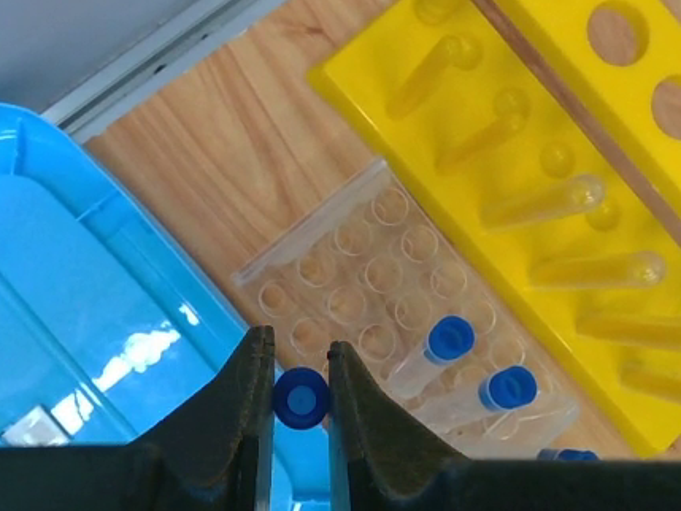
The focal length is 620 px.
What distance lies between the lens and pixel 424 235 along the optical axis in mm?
281

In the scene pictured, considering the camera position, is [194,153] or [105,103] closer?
[194,153]

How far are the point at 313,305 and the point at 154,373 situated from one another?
0.073 meters

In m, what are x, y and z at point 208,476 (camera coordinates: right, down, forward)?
(-0.015, 0.025, 0.069)

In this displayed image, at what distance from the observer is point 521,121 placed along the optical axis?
20.7cm

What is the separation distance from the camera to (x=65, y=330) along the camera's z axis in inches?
9.53

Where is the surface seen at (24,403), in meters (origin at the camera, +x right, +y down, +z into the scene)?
(-0.126, 0.059, 0.237)

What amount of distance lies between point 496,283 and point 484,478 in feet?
0.834

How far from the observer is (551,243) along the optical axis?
0.279m

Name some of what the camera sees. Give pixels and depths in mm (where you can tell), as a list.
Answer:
- clear tray [337, 262]
- blue lid [29, 272]: 242 mm
- blue-capped tube [300, 397]: 125 mm

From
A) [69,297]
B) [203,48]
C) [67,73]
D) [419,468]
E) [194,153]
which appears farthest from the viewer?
[203,48]

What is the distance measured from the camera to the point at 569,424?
0.285 m

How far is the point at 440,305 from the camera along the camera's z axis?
0.920 feet

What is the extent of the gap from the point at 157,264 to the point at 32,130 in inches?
2.95

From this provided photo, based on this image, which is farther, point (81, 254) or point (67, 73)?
point (67, 73)

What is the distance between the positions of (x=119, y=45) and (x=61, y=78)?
0.110 feet

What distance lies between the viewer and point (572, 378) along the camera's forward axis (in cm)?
29.1

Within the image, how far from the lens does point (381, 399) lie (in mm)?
105
